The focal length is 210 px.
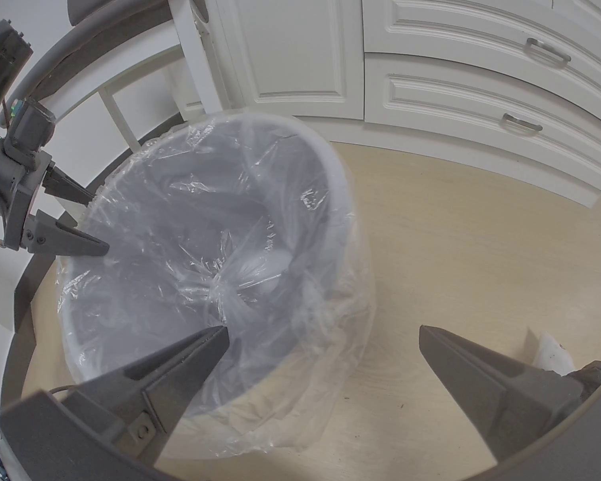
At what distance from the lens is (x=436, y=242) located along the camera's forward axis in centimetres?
33.7

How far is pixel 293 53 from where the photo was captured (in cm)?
41.1

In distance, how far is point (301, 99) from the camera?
516 millimetres

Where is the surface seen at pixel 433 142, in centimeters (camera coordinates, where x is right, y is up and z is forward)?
(35.2, 26.0, 44.6)

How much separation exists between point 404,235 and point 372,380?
25.6 cm

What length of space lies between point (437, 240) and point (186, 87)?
966 millimetres

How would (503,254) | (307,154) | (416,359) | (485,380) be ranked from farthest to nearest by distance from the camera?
(503,254), (416,359), (307,154), (485,380)

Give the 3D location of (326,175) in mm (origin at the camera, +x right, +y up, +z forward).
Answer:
(17, 42, 127)

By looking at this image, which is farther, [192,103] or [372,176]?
[192,103]

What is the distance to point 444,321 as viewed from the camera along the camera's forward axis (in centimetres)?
25.8

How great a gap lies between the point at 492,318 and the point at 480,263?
0.103m

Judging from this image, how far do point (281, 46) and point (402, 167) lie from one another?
0.457m

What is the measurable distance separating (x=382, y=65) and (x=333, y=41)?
128mm

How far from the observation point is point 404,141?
19.24 inches

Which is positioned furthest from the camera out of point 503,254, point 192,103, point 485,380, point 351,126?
point 192,103

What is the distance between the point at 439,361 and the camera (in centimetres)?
6.9

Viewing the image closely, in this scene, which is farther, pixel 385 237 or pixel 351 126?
pixel 351 126

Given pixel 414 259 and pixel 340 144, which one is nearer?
pixel 414 259

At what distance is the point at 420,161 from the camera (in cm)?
48.2

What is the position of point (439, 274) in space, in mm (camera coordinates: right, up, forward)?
(233, -61, 302)

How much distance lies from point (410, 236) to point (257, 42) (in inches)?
24.70

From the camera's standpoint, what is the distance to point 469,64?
0.248 meters

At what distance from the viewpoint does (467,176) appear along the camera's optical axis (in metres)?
0.420
